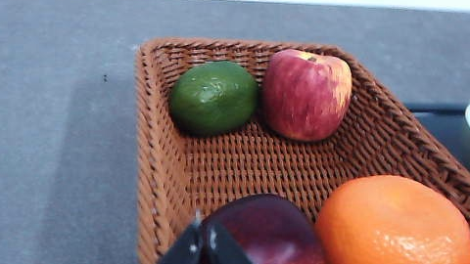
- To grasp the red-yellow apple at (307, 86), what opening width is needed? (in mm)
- about 67 millimetres
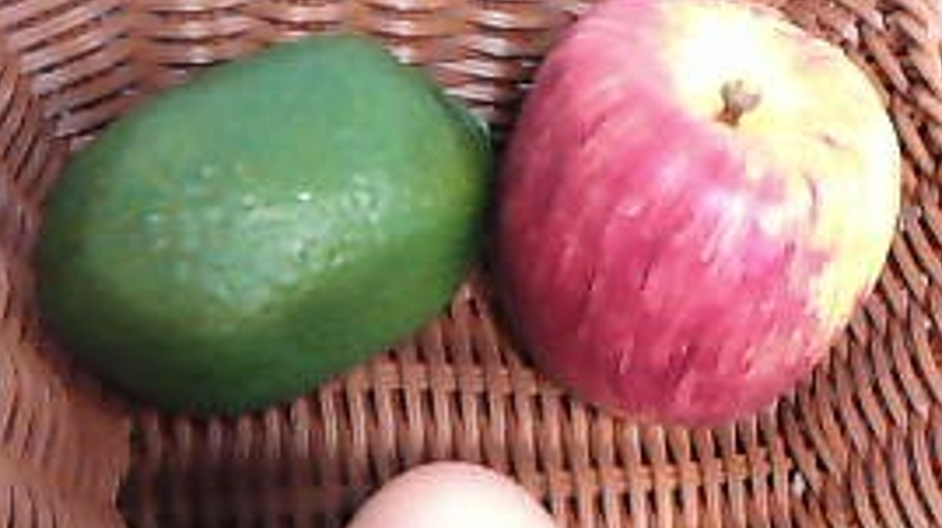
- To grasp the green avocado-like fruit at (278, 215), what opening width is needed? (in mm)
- about 52 millimetres
